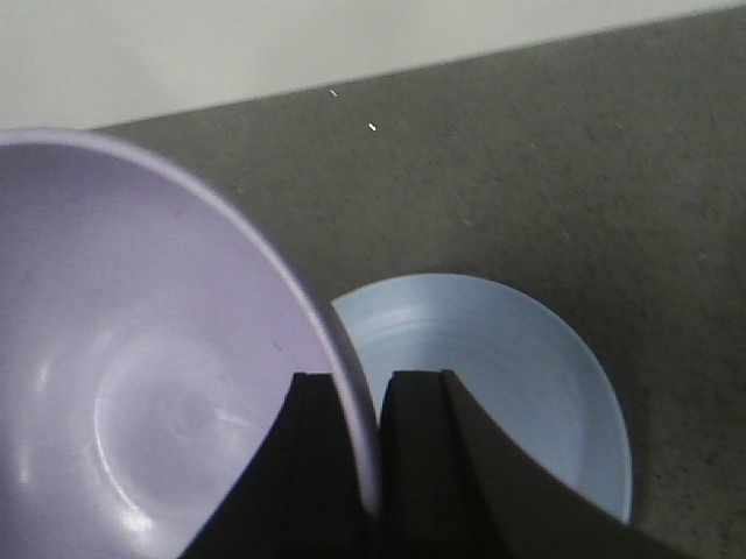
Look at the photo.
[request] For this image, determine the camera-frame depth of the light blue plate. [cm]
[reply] Approximately 31.1 centimeters
